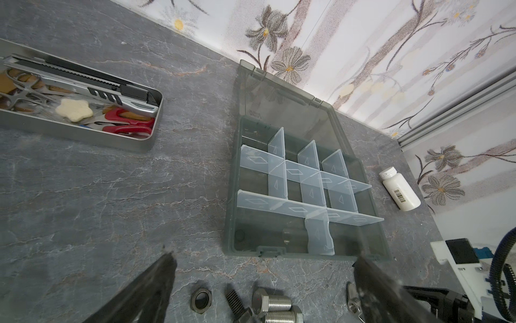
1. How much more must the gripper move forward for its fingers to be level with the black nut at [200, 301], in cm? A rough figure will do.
The forward offset of the black nut at [200, 301] from the gripper's fingertips along the gripper's axis is 5 cm.
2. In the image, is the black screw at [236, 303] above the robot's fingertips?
No.
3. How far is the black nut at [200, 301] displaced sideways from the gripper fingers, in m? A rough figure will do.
The lateral move that lines the hand up with the black nut at [200, 301] is 0.07 m left.
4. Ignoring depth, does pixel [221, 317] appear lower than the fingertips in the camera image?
Yes.
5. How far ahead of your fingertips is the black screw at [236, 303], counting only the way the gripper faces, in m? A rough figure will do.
In the pointing direction, the distance still to close between the jaws and the black screw at [236, 303] is 0.05 m.
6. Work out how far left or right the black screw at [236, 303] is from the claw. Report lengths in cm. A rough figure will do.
To line the gripper up with the black screw at [236, 303], it needs to move 3 cm left.
